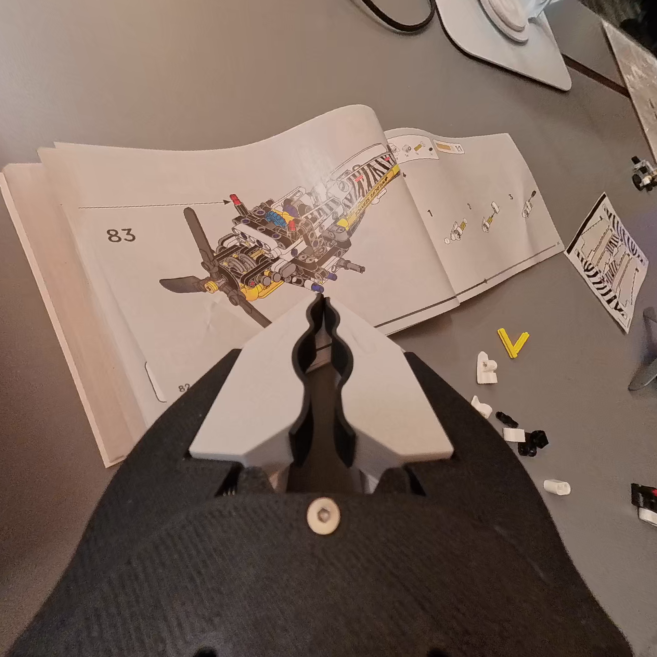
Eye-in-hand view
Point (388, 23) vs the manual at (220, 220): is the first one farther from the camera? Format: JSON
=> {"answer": true}
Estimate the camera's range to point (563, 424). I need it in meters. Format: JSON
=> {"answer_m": 0.212}
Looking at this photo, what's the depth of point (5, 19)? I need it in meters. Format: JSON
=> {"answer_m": 0.125}
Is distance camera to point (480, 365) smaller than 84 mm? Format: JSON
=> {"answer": false}
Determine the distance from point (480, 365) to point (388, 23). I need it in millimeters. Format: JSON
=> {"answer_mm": 291}
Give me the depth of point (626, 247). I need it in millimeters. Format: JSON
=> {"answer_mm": 322}
